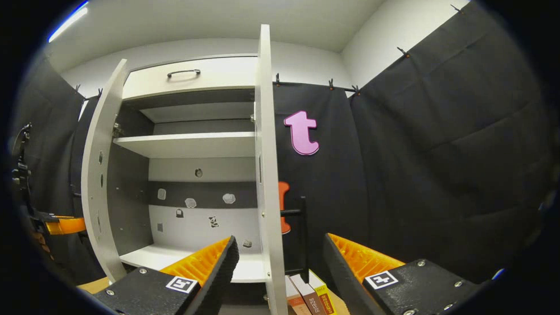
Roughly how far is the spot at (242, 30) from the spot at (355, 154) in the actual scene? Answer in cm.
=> about 208.9 cm
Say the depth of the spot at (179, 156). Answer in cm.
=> about 67.9 cm
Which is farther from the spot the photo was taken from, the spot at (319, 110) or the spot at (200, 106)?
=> the spot at (319, 110)
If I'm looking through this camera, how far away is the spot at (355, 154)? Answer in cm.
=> about 111.5 cm
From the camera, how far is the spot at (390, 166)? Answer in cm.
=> about 88.2 cm
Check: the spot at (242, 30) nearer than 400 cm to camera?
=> yes
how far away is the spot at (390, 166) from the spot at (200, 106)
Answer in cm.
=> about 99.4 cm
